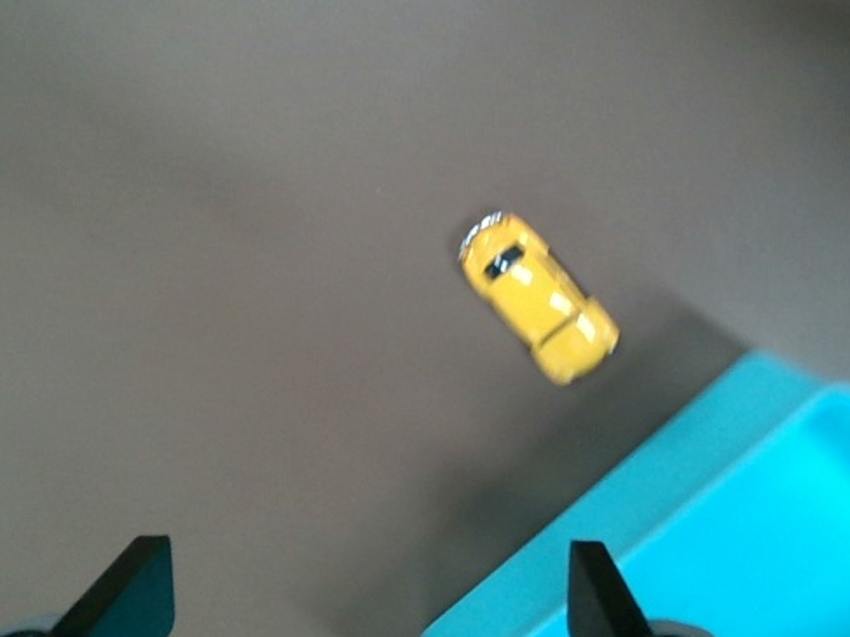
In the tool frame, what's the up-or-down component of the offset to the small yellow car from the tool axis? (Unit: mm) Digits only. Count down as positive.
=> -22
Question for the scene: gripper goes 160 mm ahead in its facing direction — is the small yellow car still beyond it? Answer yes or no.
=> yes
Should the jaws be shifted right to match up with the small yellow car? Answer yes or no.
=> yes
